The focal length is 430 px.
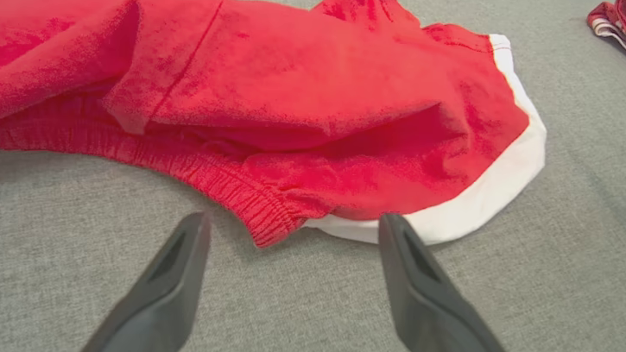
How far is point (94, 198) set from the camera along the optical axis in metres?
0.181

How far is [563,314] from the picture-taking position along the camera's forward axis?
0.215 meters

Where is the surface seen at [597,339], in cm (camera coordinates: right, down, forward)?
(14.4, 8.3, 21.4)

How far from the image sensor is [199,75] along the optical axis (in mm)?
165

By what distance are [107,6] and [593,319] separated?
0.268m

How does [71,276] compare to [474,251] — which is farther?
[474,251]

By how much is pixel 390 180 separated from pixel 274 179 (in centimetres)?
6.0

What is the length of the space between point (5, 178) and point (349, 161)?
0.157 metres

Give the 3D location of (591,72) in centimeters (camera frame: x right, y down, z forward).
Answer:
(23.6, -8.8, 37.6)

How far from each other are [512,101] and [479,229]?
7.9 centimetres

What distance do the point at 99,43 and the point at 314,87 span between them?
0.281 ft

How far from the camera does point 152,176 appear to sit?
7.68 inches

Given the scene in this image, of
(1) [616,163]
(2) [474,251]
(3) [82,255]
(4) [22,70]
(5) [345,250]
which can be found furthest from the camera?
(1) [616,163]

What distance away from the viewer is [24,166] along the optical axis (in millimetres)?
181

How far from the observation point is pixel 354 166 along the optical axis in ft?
0.668

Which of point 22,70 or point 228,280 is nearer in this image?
point 22,70

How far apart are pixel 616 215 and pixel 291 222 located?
21.9 cm

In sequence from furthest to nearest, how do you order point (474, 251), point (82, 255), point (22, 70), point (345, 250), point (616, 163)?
point (616, 163), point (474, 251), point (345, 250), point (82, 255), point (22, 70)

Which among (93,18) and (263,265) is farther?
(263,265)

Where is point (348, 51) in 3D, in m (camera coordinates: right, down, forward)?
(0.016, -0.058, 0.201)

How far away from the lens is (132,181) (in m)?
0.191

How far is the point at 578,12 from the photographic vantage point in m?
0.472

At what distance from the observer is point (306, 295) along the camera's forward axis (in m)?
0.180
